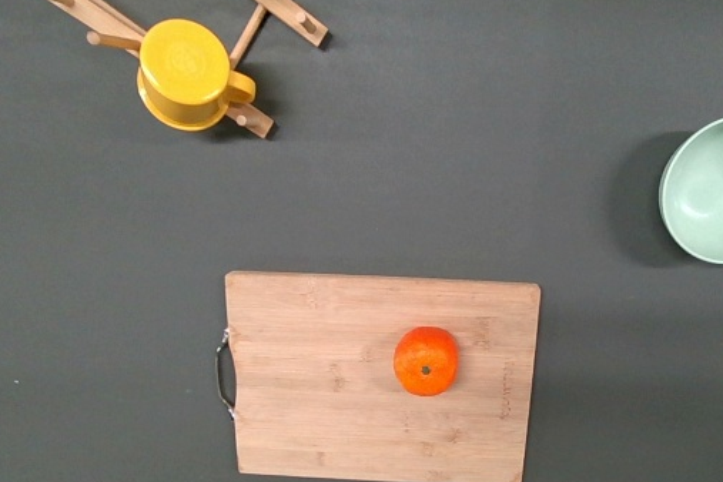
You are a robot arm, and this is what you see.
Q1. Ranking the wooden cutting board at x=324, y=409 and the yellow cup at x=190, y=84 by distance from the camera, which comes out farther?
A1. The wooden cutting board

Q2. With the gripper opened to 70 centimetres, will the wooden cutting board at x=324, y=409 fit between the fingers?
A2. Yes

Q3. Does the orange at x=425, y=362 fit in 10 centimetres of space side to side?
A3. Yes

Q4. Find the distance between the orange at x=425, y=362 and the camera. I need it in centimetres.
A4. 54.2 centimetres

